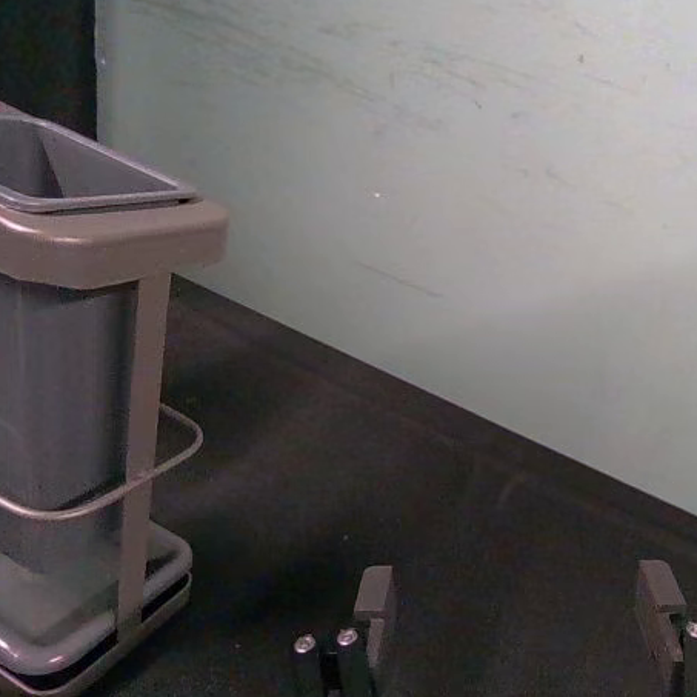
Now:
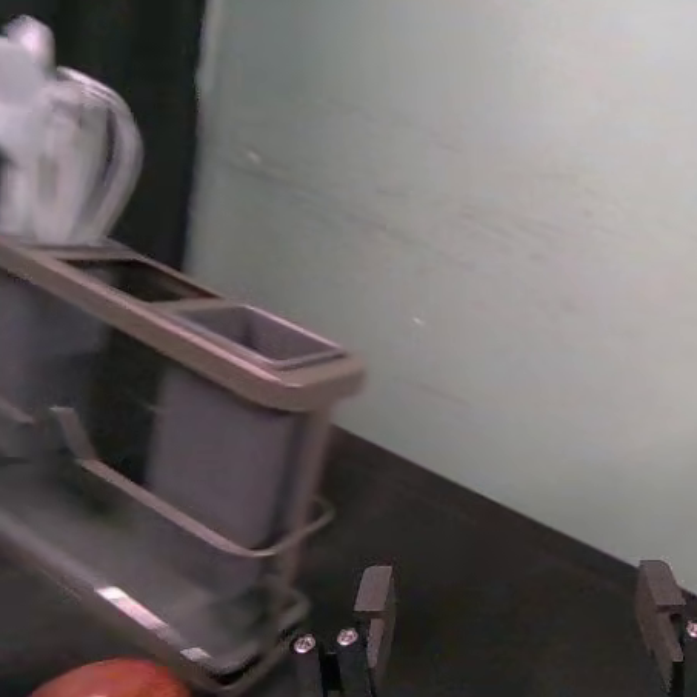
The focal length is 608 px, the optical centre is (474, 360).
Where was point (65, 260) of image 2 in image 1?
out of view
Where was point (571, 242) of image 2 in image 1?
[557, 94]
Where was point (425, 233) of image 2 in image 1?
[380, 83]
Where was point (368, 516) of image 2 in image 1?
[298, 428]
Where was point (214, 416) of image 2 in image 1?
out of view
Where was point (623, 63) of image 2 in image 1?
out of view
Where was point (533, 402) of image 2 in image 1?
[508, 289]
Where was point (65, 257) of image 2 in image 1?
out of view
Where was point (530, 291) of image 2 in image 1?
[506, 157]
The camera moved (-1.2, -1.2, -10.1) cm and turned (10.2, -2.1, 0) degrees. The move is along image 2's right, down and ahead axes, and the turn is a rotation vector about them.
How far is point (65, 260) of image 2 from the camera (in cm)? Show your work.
Match in image 1: out of view, so can't triangulate
Depth by eye ≈ 28.3 cm
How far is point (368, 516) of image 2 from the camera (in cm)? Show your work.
Match in image 1: (298, 428)
Lens distortion: small
Without the rotation = (298, 428) rotated by (-10.2, 2.1, 0) degrees = (316, 540)
Shift in x = 316 - 368 = -52 px
Pixels from centre = 316 - 474 = -158 px
Depth = (focal length × move right - pixels from centre × move ahead) / shift = (608 × (-1.2) - (-158) × (-10.1)) / (-52) = (-729.6 - 1595.8) / (-52) = -2325.4 / (-52) = 44.7 cm
